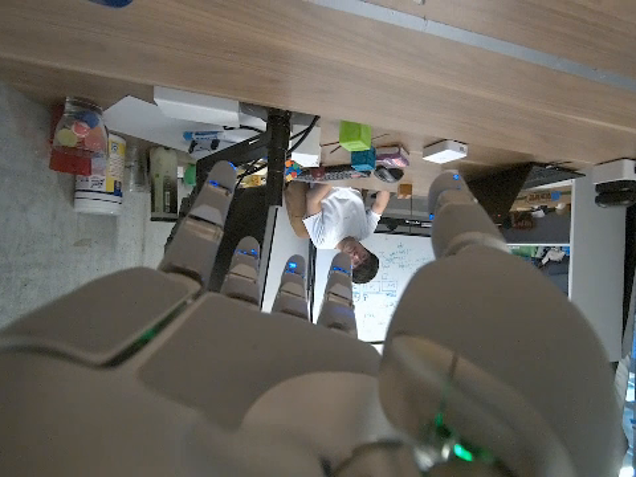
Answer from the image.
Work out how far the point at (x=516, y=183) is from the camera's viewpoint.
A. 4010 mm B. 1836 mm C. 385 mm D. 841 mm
D
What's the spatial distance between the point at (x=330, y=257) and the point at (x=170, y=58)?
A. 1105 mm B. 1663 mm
B
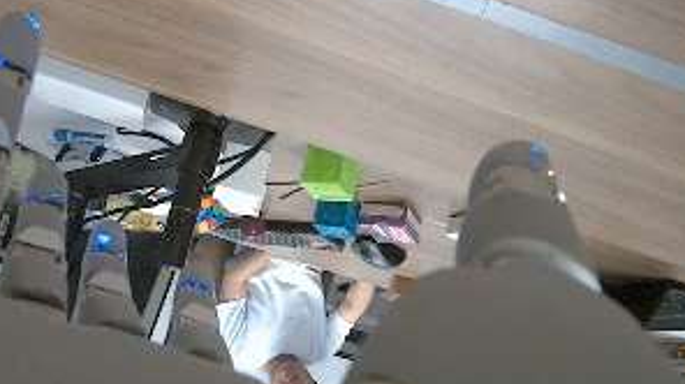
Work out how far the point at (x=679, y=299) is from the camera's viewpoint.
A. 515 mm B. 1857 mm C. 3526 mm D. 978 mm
D
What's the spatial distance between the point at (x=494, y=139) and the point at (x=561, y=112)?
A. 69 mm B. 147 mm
A
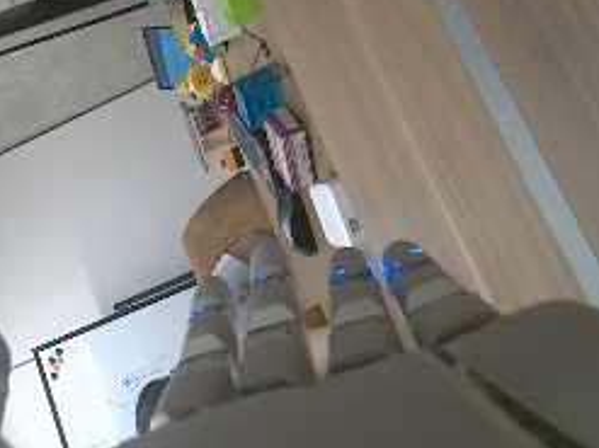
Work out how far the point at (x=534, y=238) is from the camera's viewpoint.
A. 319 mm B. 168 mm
A
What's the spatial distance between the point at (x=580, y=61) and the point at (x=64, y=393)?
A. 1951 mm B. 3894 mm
A
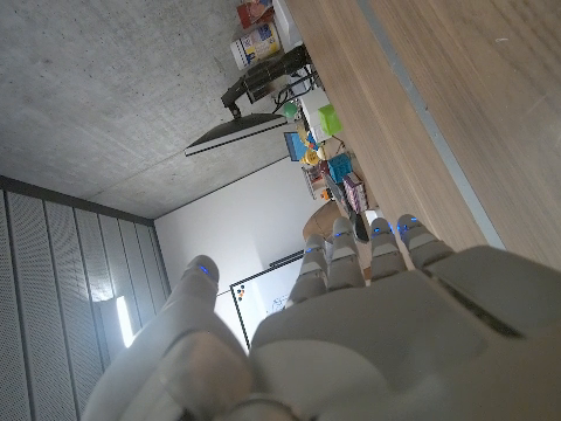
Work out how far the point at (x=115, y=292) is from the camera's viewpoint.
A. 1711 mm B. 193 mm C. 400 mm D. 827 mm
A
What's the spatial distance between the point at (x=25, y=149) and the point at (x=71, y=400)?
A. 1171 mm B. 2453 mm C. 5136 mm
A
